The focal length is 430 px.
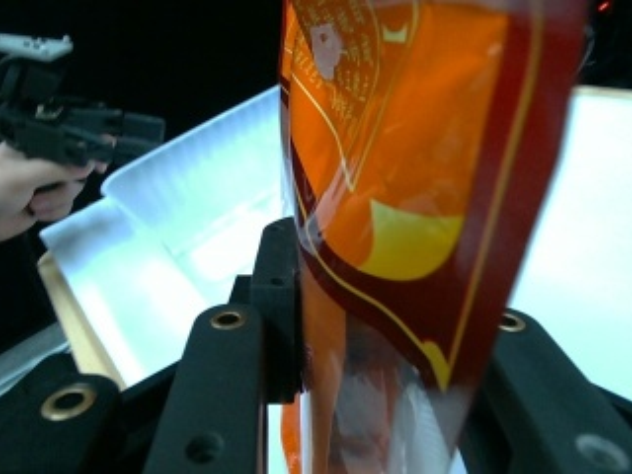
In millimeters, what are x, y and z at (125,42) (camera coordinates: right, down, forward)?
(-502, -513, 1112)

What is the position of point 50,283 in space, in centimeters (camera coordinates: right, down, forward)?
(-26.5, 4.6, 42.0)

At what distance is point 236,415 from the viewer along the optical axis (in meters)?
0.06

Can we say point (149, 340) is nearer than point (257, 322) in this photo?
No

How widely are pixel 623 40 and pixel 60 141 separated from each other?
206.3cm

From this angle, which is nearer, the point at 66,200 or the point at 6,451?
the point at 6,451

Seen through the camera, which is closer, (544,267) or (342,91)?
(342,91)

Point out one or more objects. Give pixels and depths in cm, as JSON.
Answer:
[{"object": "bag", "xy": [411, 178], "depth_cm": 5.5}]

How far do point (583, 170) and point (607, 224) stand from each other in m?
0.07

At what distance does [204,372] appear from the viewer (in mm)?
63

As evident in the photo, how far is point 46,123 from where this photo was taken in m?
0.35

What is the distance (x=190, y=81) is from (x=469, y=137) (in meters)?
1.34

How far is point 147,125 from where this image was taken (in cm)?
43.6

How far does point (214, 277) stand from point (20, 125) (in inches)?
7.94

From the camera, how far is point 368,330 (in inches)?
2.67

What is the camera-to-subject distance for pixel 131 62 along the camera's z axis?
1.14 metres

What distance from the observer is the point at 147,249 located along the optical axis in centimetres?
40.9

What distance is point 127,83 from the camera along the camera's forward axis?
1.15 metres
